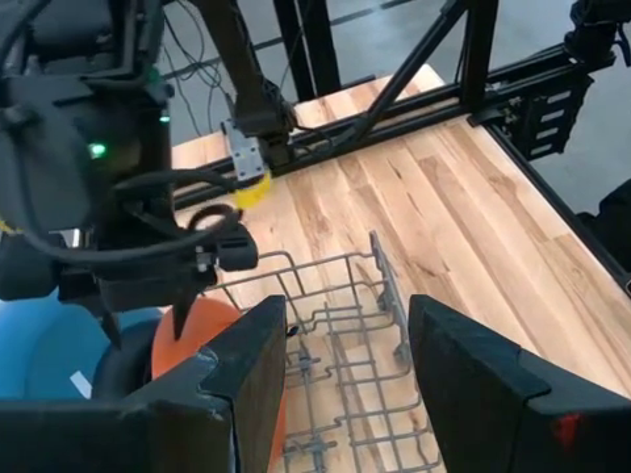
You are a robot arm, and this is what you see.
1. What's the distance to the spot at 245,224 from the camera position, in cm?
Roughly 73 centimetres.
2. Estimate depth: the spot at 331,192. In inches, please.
Its depth is about 29 inches.
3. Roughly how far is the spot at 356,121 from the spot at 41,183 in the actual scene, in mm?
~611 millimetres
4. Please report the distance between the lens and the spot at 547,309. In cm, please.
Around 55 centimetres.
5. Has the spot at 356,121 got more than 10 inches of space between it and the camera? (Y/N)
Y
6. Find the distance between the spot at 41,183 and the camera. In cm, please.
Approximately 22 centimetres.
